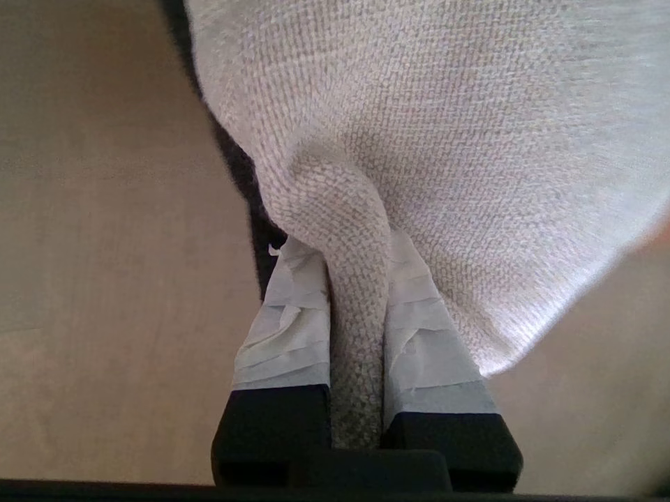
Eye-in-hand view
From where this photo was taken, how far away is the surface at (208, 289)?
From the lens, the surface at (208, 289) is about 0.382 meters away.
Work out whether the surface at (219, 202) or the surface at (109, 176) is the more distant one.
Between the surface at (219, 202) and the surface at (109, 176), the greater distance from the camera belongs to the surface at (219, 202).
From the camera's point of view, is the surface at (583, 368) more than 1.7 meters away? Reply YES or NO.
NO.
Report the depth value at the surface at (225, 254).
The surface at (225, 254) appears at a camera distance of 0.381 meters.
